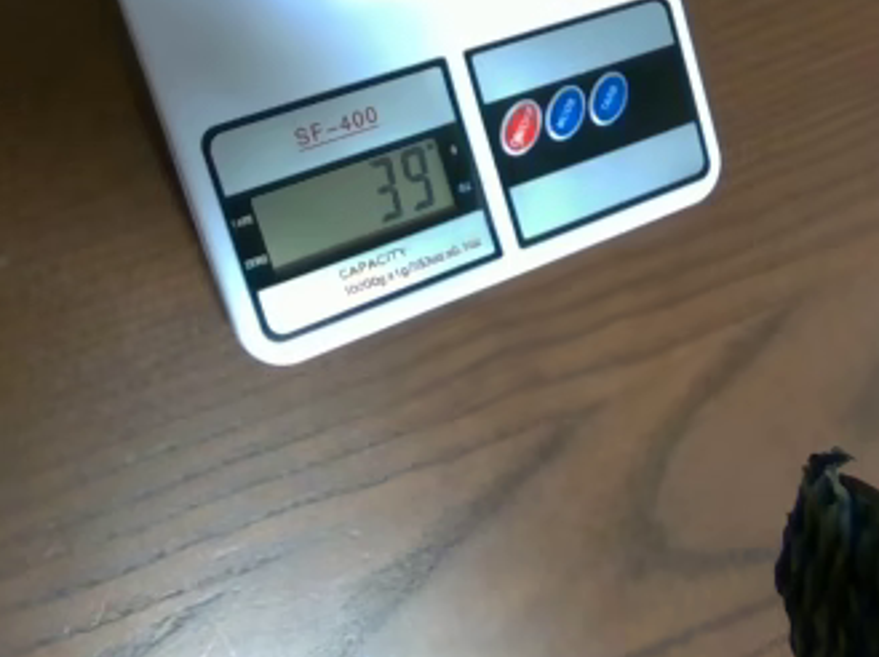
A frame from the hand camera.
> Does the grey display at (378,193) surpass 0.71 cm in width? (Y/N)
Y
> What size is the grey display at (378,193) along its longest edge?
5.0 cm
> If you stretched a string from the grey display at (378,193) straight to the scale at (418,54), how long would it be?
3.8 cm
> What's the range from the camera to the scale at (418,54)?
22.5 cm
> Tell me the distance from the camera to the grey display at (378,193).
22.2 cm
